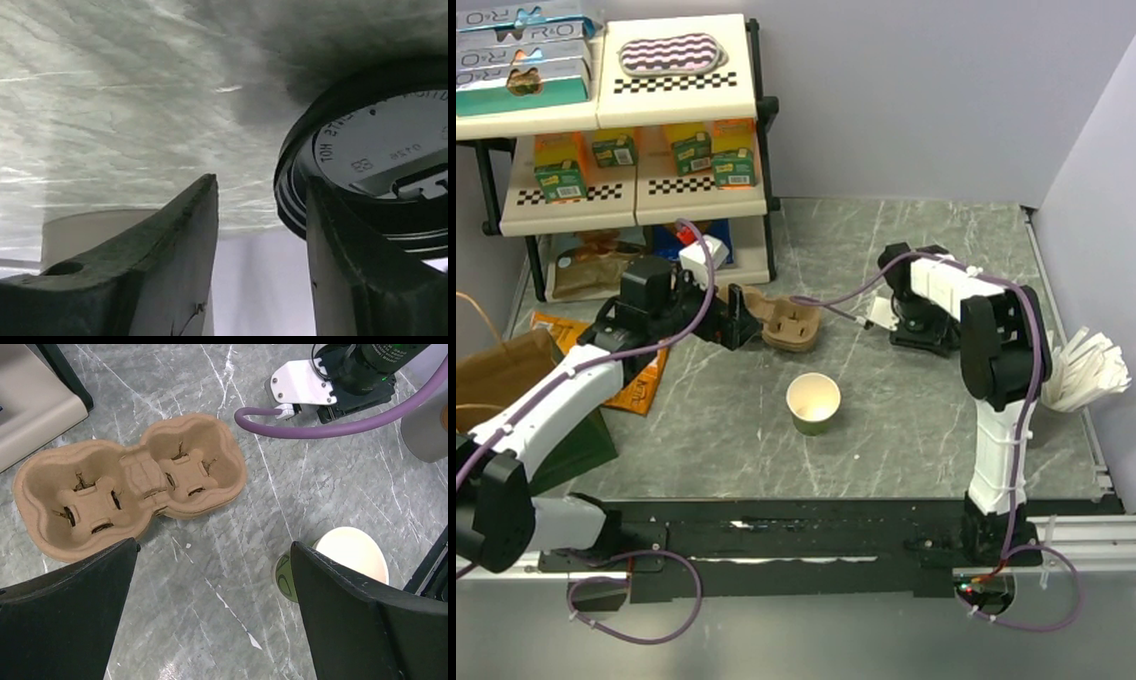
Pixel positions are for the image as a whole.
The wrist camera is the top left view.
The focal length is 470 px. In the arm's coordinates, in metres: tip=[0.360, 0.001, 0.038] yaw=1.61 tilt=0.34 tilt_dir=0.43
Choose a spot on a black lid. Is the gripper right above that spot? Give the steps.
Black lid: pixel (428, 147)
Going straight down, the gripper lands at: (252, 113)
Gap right in the image ≈ 0.055 m
Gap up in the image ≈ 0.004 m
Image right, in the arm's axes = (cos(yaw), sin(yaw)) = (cos(1.61), sin(1.61)) = (-0.039, 0.999)
Image up, in the arm's axes = (-sin(yaw), cos(yaw)) = (-0.999, -0.039)
Move = gap right · image right + gap up · image up = 0.055 · (-0.039, 0.999) + 0.004 · (-0.999, -0.039) = (-0.006, 0.055) m
Goal = tip + move = (0.360, 0.001) + (-0.006, 0.055) = (0.354, 0.056) m
Distance to move = √((-0.006)² + 0.055²) = 0.055 m
Lined up (within 0.02 m)? 0.055 ≥ 0.02, so no
